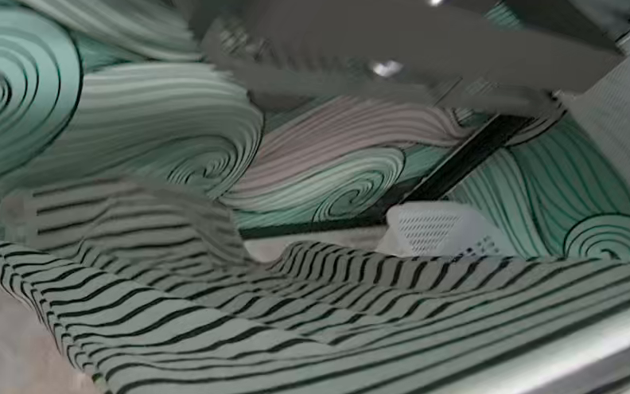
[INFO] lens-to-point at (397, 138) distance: 0.86m
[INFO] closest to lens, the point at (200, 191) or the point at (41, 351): the point at (41, 351)
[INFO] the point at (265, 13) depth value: 0.26m
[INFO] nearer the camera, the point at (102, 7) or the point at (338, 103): the point at (102, 7)
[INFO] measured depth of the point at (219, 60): 0.27m
